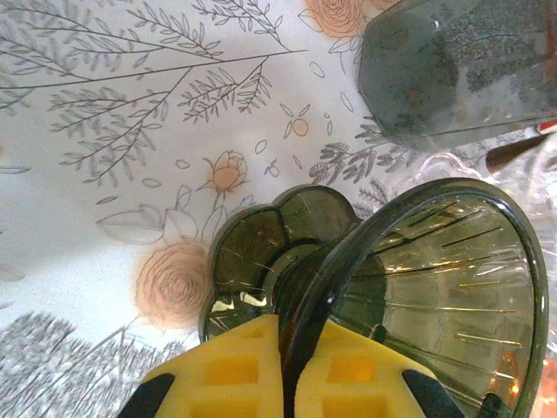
A straight line from the surface at (110, 219) to the surface at (150, 192) would be nineteen millimetres long.
From the viewpoint of this photo, the surface at (469, 185) is eighty-eight millimetres away.
The depth of the surface at (150, 192) exceeds that of the surface at (228, 381) by seventy-five millimetres.
Straight-line distance, the surface at (138, 35) to the surface at (469, 185): one hundred forty millimetres.
Along the camera's viewing axis, the surface at (272, 306) is one hundred thirty-six millimetres out.
From the look of it, the surface at (138, 35) is one hundred forty-three millimetres from the camera.
distance from the surface at (228, 381) to the surface at (272, 306) is roughly sixty-six millimetres
